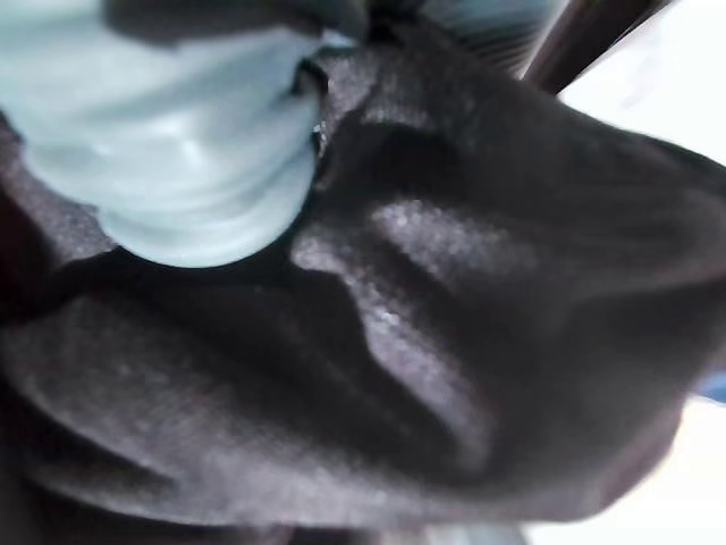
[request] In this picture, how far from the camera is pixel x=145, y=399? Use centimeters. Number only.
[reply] 7.2
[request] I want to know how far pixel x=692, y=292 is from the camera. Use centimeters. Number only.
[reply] 8.5
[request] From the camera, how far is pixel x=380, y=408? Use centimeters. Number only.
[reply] 7.6
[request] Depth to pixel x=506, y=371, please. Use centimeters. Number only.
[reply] 8.0
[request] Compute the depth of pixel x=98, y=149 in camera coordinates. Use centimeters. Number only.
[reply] 6.3
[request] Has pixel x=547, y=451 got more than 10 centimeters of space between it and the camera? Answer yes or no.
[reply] no
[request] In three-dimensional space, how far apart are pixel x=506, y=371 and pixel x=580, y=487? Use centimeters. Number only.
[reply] 2.9
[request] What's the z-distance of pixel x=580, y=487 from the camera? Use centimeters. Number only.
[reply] 7.8
